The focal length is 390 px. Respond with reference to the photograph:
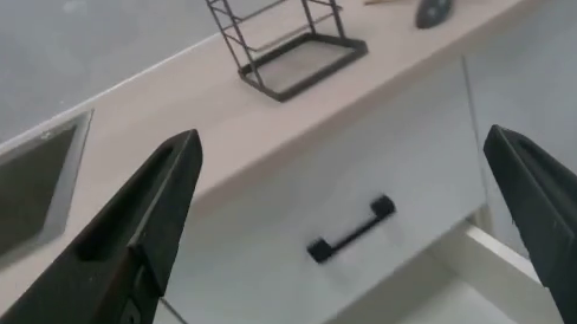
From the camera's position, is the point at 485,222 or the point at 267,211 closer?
the point at 267,211

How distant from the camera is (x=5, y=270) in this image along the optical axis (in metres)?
0.331

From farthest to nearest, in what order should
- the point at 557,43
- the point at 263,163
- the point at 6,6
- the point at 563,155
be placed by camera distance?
the point at 6,6
the point at 563,155
the point at 557,43
the point at 263,163

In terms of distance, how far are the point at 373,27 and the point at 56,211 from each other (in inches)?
16.33

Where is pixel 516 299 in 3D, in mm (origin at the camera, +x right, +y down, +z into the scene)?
(295, 179, 483)

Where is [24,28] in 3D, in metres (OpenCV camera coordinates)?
(-0.485, -0.246, 0.741)

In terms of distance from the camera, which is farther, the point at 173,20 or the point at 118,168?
the point at 173,20

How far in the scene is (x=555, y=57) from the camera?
0.445m

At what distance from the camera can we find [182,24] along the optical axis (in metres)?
0.831

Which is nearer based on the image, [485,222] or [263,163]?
[263,163]

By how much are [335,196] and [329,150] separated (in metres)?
0.054

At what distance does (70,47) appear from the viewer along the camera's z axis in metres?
0.777

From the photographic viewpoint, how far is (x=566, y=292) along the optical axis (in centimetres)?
8.4

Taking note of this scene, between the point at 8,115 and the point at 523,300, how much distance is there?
3.045 ft

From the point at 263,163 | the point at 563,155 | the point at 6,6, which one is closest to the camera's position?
the point at 263,163

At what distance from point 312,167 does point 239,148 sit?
7.0 cm

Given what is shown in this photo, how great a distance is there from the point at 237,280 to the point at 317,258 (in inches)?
3.26

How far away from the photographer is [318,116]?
1.150 ft

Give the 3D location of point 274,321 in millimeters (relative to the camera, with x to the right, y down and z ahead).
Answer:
(-15, 173, 427)

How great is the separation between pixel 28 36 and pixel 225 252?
2.131ft

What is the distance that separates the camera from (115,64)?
0.814 metres

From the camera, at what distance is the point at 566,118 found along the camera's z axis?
0.502 m

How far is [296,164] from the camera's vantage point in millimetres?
359
